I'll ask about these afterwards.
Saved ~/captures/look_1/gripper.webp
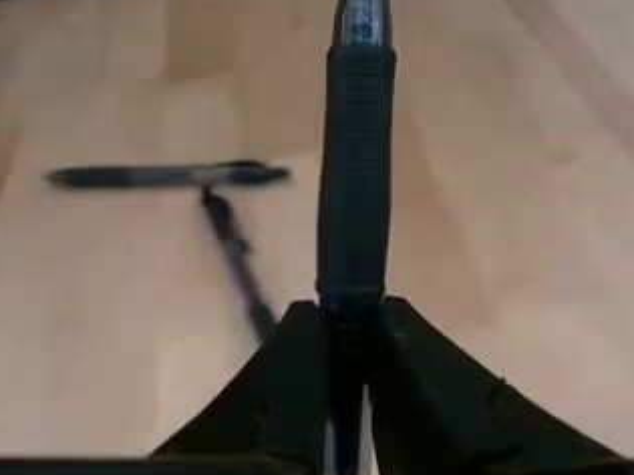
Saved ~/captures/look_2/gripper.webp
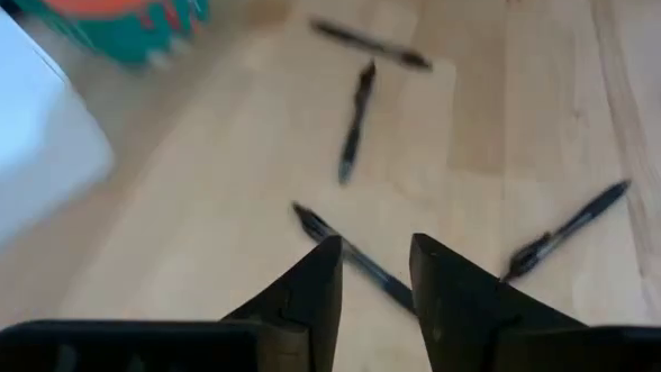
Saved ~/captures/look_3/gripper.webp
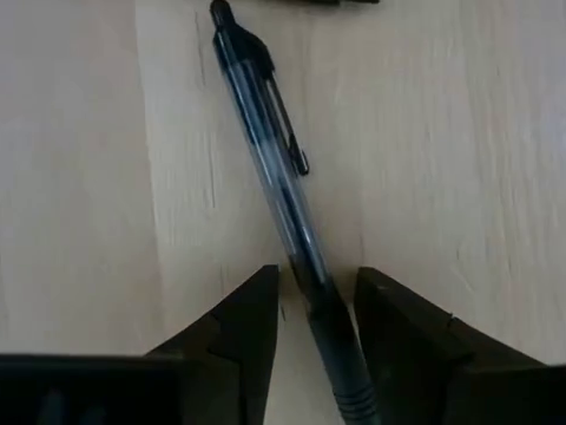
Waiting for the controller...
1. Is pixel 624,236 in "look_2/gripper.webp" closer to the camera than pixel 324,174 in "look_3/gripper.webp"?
No
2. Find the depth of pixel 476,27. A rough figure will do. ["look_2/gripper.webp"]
39 cm
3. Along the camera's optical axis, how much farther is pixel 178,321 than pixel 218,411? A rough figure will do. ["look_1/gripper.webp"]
22 cm
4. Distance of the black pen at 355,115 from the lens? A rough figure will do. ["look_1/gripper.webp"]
10 cm
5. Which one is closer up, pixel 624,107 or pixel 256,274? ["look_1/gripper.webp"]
Pixel 256,274
